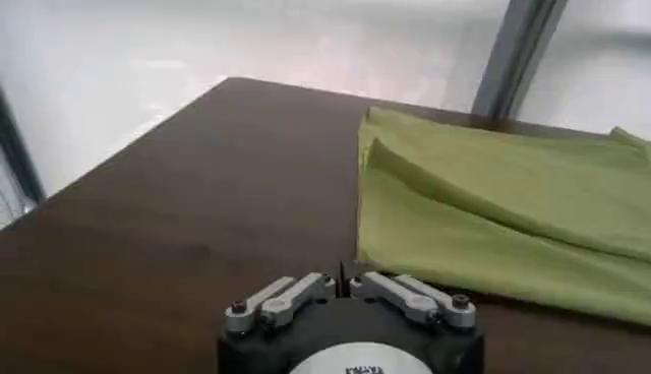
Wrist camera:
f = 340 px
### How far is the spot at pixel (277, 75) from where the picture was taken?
74.1cm.

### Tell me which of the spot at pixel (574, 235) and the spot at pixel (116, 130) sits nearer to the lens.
The nearer one is the spot at pixel (574, 235).

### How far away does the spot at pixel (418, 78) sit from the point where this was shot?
About 71.7cm.

